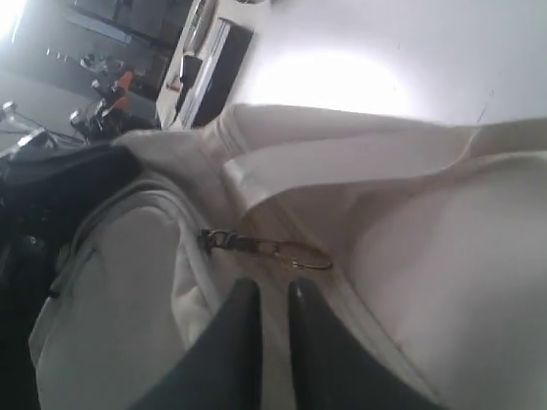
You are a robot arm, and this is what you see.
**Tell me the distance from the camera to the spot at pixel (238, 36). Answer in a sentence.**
Seen from the camera, the spot at pixel (238, 36) lies at a depth of 99.2 cm.

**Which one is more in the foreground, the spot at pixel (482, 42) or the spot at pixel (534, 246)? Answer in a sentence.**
Out of the spot at pixel (482, 42) and the spot at pixel (534, 246), closest to the camera is the spot at pixel (534, 246).

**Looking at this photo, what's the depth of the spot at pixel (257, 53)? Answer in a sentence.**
The z-distance from the camera to the spot at pixel (257, 53) is 93.7 cm.

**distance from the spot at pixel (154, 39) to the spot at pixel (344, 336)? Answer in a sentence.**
The estimated distance from the spot at pixel (344, 336) to the spot at pixel (154, 39) is 312.4 cm.

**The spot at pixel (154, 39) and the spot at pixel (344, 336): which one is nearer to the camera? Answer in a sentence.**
Out of the spot at pixel (154, 39) and the spot at pixel (344, 336), closest to the camera is the spot at pixel (344, 336).

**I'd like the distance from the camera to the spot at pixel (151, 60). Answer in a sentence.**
The spot at pixel (151, 60) sits 300.4 cm from the camera.

